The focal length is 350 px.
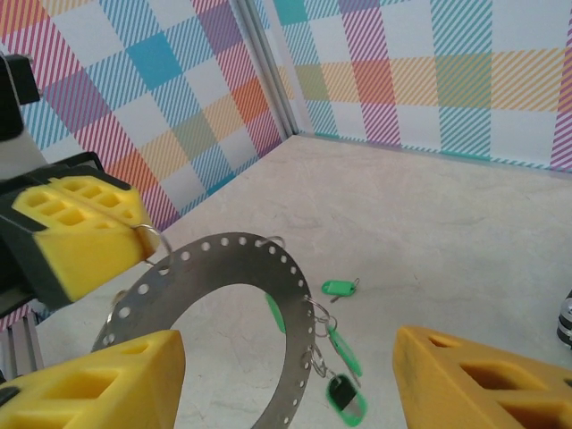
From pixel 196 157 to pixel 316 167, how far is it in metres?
0.292

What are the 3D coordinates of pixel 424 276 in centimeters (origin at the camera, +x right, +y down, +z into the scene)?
(18.3, 7.8, 44.7)

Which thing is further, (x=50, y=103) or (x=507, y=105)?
(x=50, y=103)

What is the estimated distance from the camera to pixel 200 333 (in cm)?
50.1

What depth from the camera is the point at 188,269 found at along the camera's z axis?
0.168 metres

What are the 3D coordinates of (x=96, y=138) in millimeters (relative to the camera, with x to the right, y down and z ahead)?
(-363, -151, 686)

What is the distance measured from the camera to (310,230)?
0.598 metres

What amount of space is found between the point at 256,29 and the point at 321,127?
273 mm

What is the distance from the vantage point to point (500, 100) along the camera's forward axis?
534 millimetres

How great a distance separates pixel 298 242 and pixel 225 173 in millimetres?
387

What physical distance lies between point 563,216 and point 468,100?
0.764 feet

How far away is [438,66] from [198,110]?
1.655 feet

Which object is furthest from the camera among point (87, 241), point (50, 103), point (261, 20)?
point (261, 20)

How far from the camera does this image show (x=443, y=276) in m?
0.438

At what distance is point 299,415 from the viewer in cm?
36.7

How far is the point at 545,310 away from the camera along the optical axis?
364 mm

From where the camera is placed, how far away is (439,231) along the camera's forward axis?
19.54 inches

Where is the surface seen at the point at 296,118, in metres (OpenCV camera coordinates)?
(0.039, -0.260, 0.938)

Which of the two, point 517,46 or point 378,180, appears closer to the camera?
point 517,46

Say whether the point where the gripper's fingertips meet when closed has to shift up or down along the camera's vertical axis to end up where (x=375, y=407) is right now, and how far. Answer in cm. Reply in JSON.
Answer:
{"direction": "down", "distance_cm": 15.7}

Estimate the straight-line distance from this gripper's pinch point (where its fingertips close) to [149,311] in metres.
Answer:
0.089

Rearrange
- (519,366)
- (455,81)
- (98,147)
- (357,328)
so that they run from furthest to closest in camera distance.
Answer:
(98,147) → (455,81) → (357,328) → (519,366)

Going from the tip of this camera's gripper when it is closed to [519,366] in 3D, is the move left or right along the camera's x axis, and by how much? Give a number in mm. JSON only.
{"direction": "right", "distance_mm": 45}

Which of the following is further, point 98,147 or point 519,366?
point 98,147

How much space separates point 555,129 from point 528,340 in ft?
1.081

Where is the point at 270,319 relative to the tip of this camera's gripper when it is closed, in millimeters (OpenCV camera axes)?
(-17, 106, 386)

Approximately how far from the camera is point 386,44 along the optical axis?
61.7 centimetres
